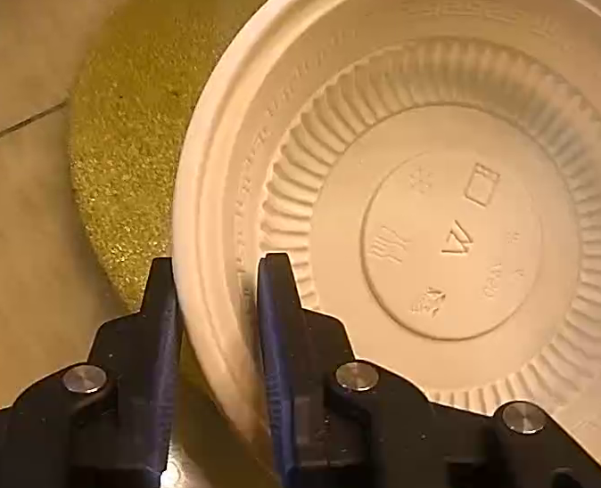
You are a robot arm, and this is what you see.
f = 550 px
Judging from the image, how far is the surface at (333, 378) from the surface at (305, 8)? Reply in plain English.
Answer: Straight-line distance, the surface at (333, 378) to the surface at (305, 8): 3.3 in.
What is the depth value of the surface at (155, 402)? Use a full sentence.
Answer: The surface at (155, 402) lies at roughly 3.1 in from the camera.
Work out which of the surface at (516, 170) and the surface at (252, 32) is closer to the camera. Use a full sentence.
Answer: Of the surface at (252, 32) and the surface at (516, 170), the one nearer the lens is the surface at (252, 32).
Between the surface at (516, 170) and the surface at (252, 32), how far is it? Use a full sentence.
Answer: In the real scene, the surface at (252, 32) and the surface at (516, 170) are separated by 3.6 in, point to point.
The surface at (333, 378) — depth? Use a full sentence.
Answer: The surface at (333, 378) lies at roughly 3.3 in from the camera.
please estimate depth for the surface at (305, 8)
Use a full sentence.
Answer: Measured from the camera, the surface at (305, 8) is 4.7 in away.
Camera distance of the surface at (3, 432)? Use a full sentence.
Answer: By my estimate, the surface at (3, 432) is 2.8 in from the camera.
